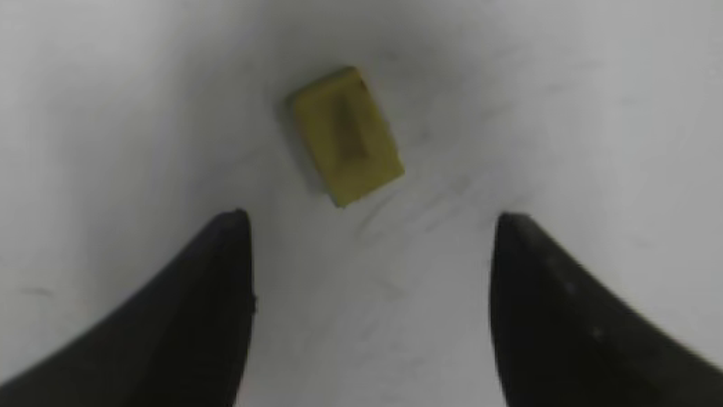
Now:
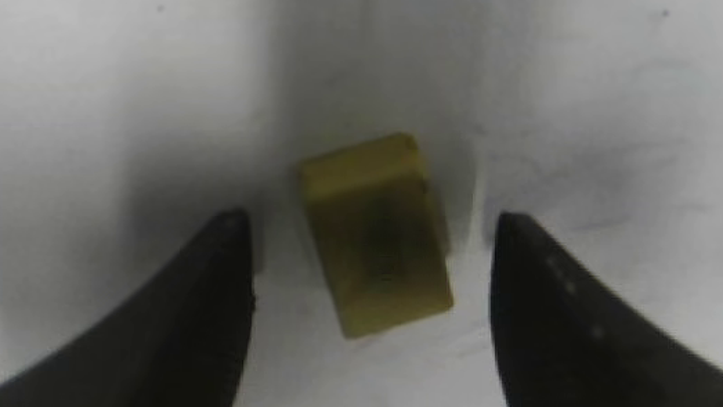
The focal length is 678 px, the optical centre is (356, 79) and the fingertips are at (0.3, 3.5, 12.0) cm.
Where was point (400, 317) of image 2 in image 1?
[370, 185]
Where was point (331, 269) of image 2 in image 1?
[317, 157]
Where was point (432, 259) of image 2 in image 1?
[382, 138]
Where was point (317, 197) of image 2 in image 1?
[299, 109]
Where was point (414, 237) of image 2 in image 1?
[366, 123]
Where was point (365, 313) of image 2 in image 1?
[346, 185]
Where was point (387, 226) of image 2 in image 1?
[347, 118]
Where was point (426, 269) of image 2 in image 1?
[380, 146]
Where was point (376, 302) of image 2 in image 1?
[352, 176]
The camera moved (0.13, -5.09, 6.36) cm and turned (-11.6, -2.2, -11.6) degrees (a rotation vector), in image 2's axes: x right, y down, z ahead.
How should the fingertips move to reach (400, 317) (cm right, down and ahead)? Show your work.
In image 1: (370, 185)
Lens distortion: small
Corrected for the turn = (370, 185) rotated by (11.6, 2.2, 11.6) degrees = (388, 51)
Shift in y = 51 - 317 = -266 px
Pixels from centre = 51 - 79 = -28 px
Depth = (focal length × move down - pixels from centre × move ahead) / shift = (678 × (-5.09) - (-28) × 6.36) / (-266) = (-3451.02 - (-178.08)) / (-266) = -3272.94 / (-266) = 12.3 cm
Right of the camera = (x - centre x) × depth / focal length = (400 - 356) × 12.3 / 678 = 0.8 cm
Down from the camera = (y - centre y) × depth / focal length = (317 - 79) × 12.3 / 678 = 4.3 cm
Offset = (right, down, depth) - fingertips = (0.8, 4.3, 12.3) - (0.3, 3.5, 12.0) = (0.5, 0.8, 0.3) cm
Between the fingers? yes
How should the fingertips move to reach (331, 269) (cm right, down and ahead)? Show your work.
In image 1: (317, 157)
Lens distortion: small
Corrected for the turn = (317, 157) rotated by (11.6, 2.2, 11.6) degrees = (342, 13)
Shift in y = 13 - 269 = -256 px
Pixels from centre = 13 - 79 = -66 px
Depth = (focal length × move down - pixels from centre × move ahead) / shift = (678 × (-5.09) - (-66) × 6.36) / (-256) = (-3451.02 - (-419.76)) / (-256) = -3031.26 / (-256) = 11.8 cm
Right of the camera = (x - centre x) × depth / focal length = (331 - 356) × 11.8 / 678 = -0.4 cm
Down from the camera = (y - centre y) × depth / focal length = (269 - 79) × 11.8 / 678 = 3.3 cm
Offset = (right, down, depth) - fingertips = (-0.4, 3.3, 11.8) - (0.3, 3.5, 12.0) = (-0.7, -0.2, -0.2) cm
Between the fingers? yes
